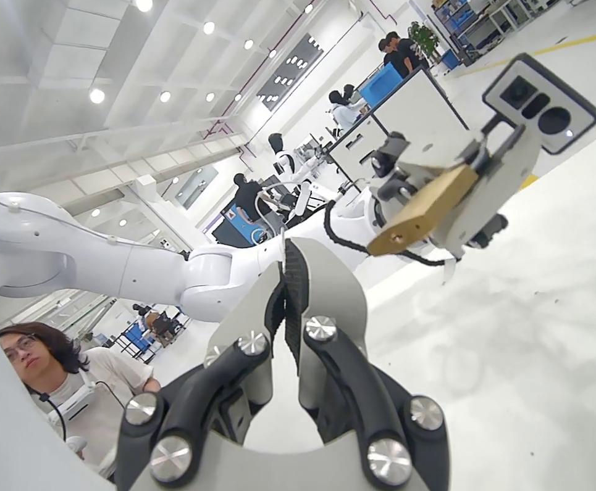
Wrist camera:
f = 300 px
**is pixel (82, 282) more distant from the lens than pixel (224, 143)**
nope

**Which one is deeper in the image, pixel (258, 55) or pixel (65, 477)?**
pixel (258, 55)

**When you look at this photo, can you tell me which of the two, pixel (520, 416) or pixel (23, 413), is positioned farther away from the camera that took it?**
pixel (23, 413)

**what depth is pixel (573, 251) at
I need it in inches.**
12.0 inches

